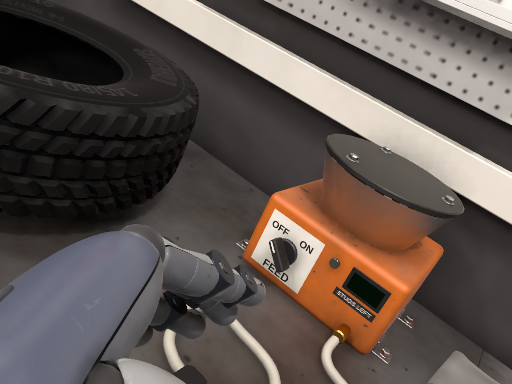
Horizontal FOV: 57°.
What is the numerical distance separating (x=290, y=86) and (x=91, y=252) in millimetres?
750

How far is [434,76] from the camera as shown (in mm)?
711

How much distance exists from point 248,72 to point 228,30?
0.09 metres

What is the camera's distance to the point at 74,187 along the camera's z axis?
0.51 metres

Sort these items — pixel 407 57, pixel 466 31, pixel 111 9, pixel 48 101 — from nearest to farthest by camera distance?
pixel 48 101 → pixel 466 31 → pixel 407 57 → pixel 111 9

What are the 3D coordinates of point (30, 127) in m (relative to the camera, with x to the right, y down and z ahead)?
(-0.222, -0.063, 0.461)

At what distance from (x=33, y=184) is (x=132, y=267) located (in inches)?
16.77

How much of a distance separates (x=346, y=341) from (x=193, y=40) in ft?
2.22

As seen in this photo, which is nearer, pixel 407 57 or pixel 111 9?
pixel 407 57

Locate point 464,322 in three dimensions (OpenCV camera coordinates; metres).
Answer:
(0.341, 0.213, 0.767)

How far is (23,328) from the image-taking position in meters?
0.09

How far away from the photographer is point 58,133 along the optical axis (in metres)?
0.48

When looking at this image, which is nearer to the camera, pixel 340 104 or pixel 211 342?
pixel 211 342

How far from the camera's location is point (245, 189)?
90.6 centimetres

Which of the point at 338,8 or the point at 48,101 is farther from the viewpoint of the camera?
the point at 338,8

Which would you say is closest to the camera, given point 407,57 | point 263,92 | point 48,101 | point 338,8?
point 48,101

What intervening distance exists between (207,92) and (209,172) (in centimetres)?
18.5

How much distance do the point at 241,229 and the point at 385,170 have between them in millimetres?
258

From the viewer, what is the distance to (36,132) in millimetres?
465

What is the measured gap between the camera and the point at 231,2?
0.92m

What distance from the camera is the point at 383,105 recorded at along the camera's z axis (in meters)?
0.75

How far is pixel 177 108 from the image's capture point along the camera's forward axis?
0.60 meters

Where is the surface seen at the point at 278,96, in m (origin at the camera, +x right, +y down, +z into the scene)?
(0.043, -0.181, 0.890)
